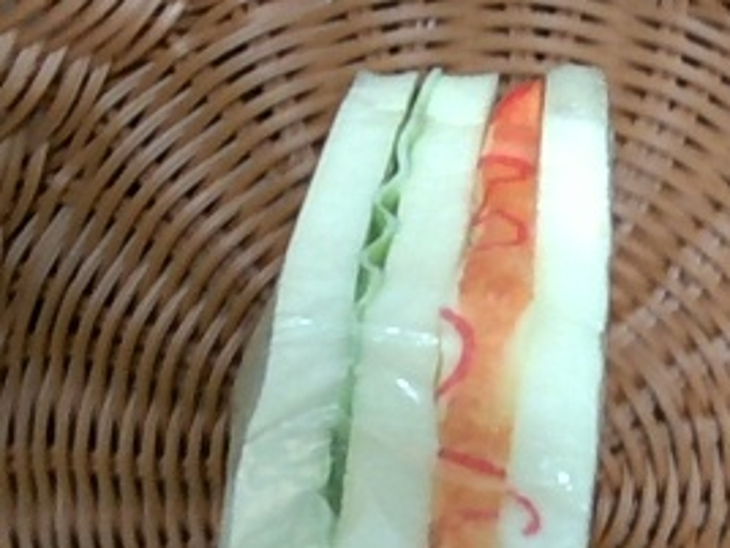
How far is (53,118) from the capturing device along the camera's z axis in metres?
0.22

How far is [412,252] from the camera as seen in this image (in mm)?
165

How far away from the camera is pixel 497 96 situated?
7.31 inches

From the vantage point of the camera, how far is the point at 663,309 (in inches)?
8.48

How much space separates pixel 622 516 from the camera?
0.728 feet

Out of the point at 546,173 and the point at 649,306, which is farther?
the point at 649,306

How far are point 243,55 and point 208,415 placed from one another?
7.4cm

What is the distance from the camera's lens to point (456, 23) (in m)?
0.21

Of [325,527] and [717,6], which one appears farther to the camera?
[717,6]

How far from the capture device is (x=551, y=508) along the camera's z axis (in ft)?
0.47

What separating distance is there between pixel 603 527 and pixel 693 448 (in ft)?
0.09

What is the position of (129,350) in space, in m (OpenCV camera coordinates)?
(-0.049, 0.016, 0.227)

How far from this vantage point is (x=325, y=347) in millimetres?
156

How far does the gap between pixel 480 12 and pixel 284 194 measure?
0.05 meters

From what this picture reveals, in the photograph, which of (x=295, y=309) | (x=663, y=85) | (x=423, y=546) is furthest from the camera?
(x=663, y=85)

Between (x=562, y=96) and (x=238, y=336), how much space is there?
0.09 meters

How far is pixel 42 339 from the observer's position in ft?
0.75

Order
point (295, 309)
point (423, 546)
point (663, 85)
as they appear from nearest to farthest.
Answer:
point (423, 546) < point (295, 309) < point (663, 85)

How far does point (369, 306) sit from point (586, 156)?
4.6 cm

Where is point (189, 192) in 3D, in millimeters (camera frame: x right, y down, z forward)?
(-36, -16, 224)

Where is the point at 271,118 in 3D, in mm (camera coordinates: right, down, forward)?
(-19, -31, 219)

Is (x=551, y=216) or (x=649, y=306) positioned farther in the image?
(x=649, y=306)

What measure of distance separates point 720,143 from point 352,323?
96mm
